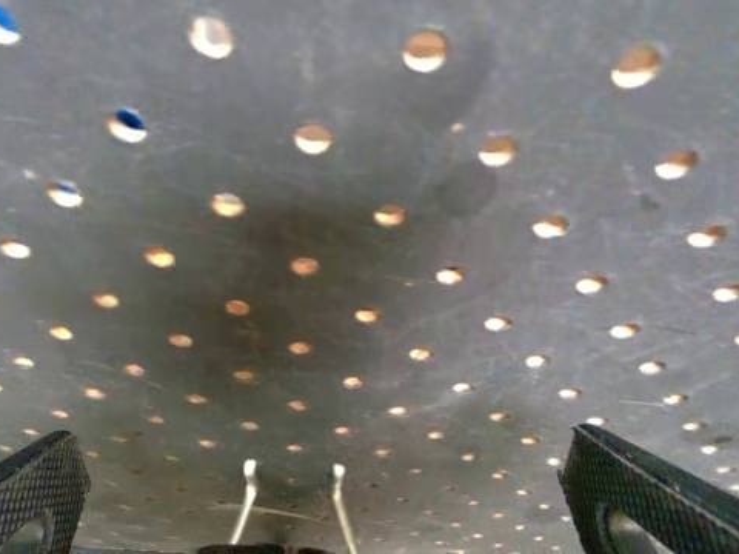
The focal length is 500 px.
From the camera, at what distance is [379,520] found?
199mm

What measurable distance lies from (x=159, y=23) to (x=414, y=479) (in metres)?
0.151

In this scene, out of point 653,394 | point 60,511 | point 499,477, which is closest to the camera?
point 60,511

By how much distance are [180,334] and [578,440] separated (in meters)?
0.080

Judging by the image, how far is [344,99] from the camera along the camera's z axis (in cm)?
6.4

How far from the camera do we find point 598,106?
0.223 feet

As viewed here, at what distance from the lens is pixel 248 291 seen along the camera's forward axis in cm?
9.2

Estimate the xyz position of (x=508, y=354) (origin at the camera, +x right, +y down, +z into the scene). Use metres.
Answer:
(0.030, 0.017, 0.111)

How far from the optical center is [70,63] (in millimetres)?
58

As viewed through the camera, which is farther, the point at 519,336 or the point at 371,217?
the point at 519,336

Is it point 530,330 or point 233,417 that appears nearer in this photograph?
point 530,330

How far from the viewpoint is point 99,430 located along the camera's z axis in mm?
136

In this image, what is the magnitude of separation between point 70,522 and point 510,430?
4.22 inches

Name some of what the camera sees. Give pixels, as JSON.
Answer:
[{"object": "small wire hook", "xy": [250, 483]}]

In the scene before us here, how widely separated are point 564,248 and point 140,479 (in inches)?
6.13

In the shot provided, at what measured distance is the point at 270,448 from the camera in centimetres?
14.7

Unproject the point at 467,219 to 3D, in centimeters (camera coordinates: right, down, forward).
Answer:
(1.5, -0.9, 8.1)

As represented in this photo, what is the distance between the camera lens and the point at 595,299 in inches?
3.85
